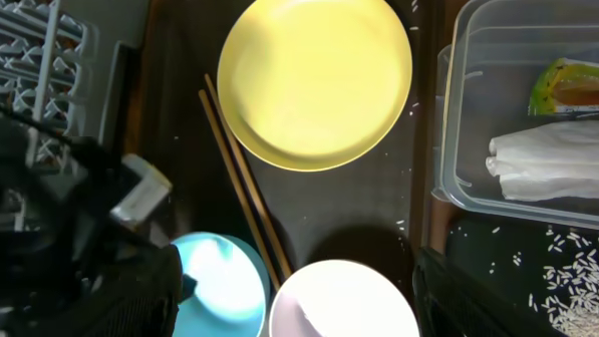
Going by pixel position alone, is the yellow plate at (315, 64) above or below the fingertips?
above
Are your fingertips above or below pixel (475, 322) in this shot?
above
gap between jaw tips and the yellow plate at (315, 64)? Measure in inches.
10.2
